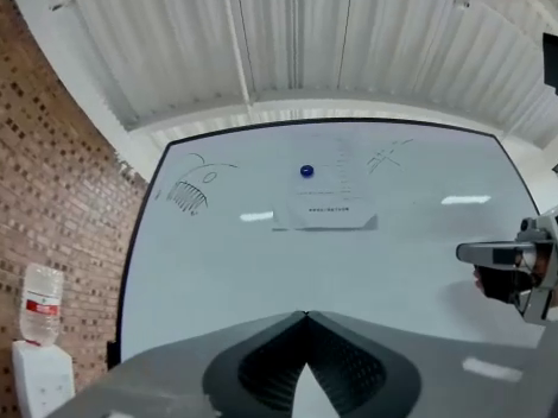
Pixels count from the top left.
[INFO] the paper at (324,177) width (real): 17.9 cm
